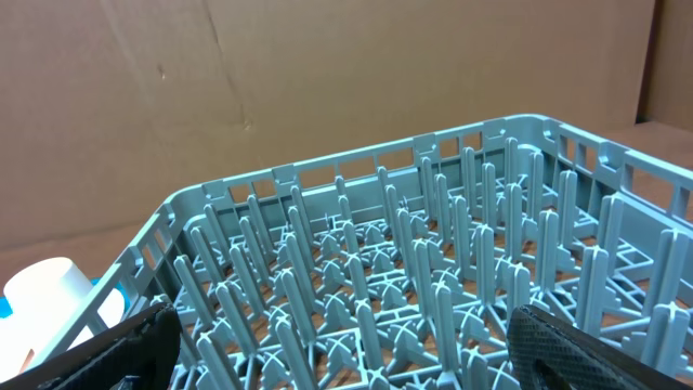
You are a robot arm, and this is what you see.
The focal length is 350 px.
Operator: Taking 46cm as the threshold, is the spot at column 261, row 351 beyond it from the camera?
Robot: nope
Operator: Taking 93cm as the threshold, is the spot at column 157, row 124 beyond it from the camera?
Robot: nope
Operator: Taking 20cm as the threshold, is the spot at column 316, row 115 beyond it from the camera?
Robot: yep
